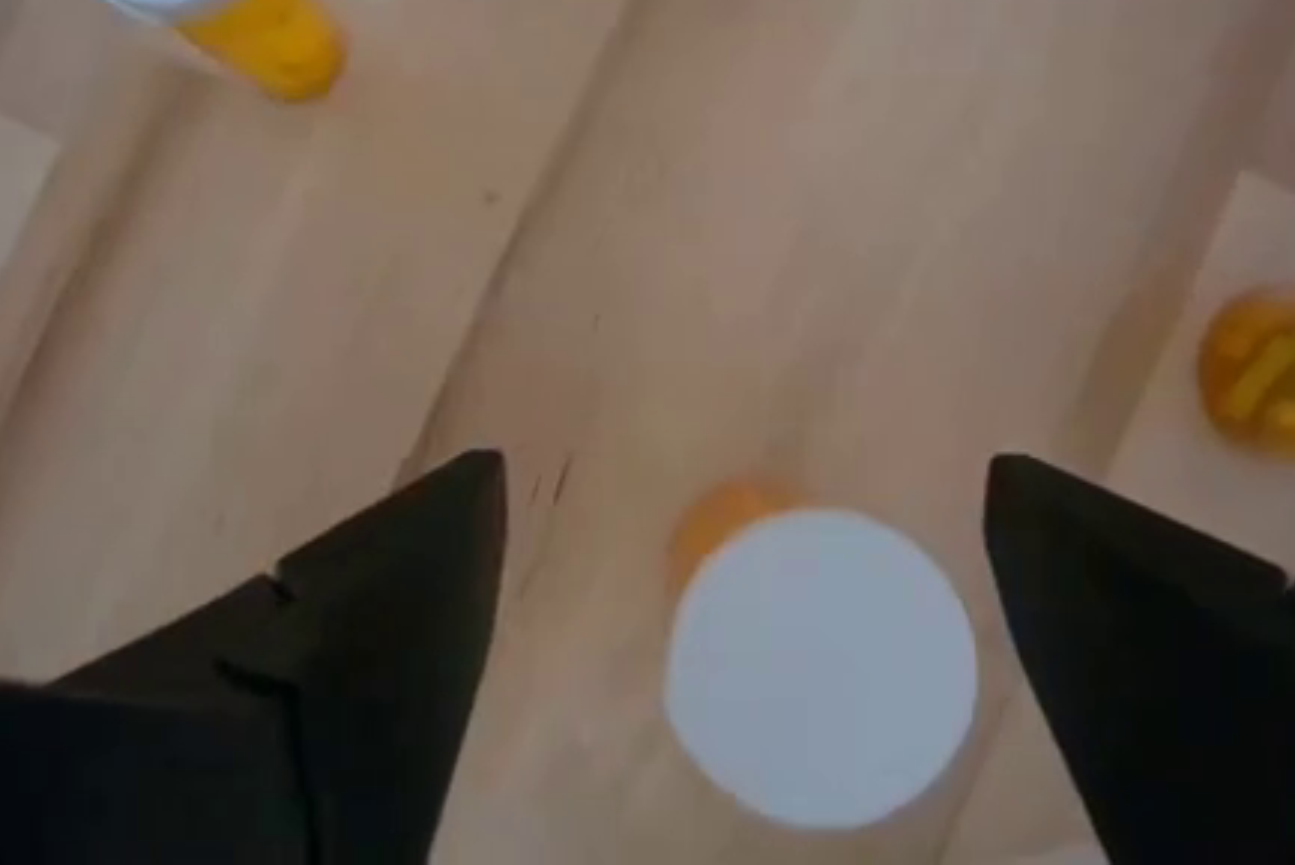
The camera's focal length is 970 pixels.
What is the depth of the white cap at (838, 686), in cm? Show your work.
Actual size ≈ 4.6 cm
Endpoints: (710, 558), (932, 780)
Size in the image = √((932 − 710)² + (780 − 558)²) = 314 px
Depth = focal length × actual size / size in the image = 970 × 4.6 / 314 = 14.2 cm
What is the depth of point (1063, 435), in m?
0.21
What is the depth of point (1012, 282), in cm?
21.5
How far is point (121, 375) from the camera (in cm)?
20.0
